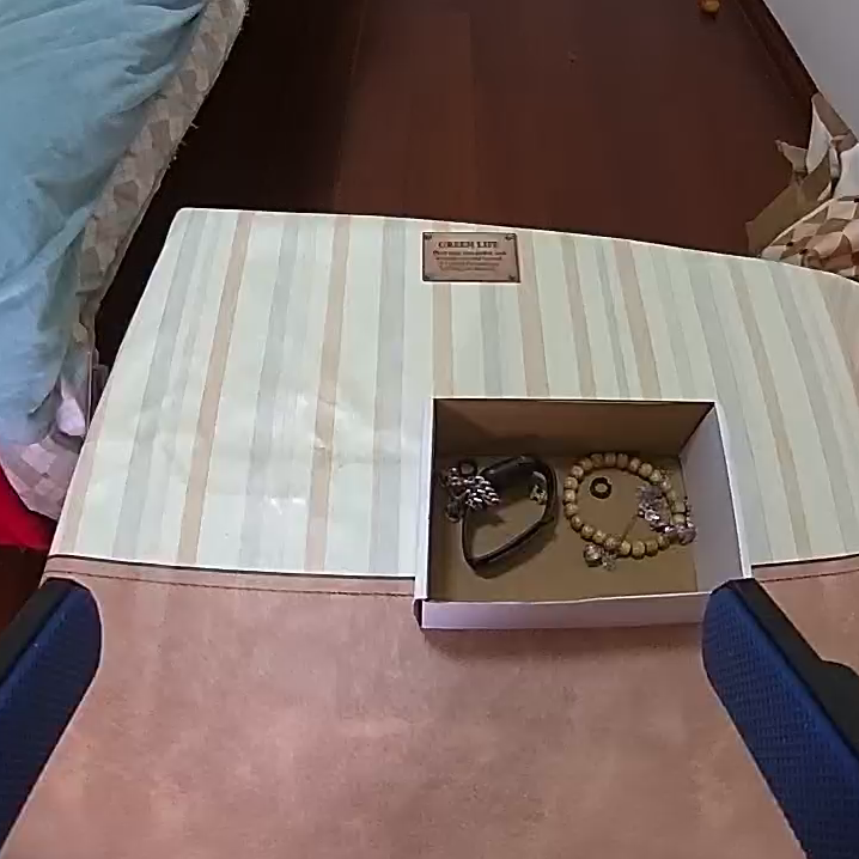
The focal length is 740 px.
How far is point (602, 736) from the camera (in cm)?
37.4
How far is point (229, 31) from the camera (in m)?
0.83
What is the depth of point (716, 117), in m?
1.36
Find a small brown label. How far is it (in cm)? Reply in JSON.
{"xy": [454, 256], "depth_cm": 56.9}
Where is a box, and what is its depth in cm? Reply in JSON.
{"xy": [693, 451], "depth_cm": 44.1}
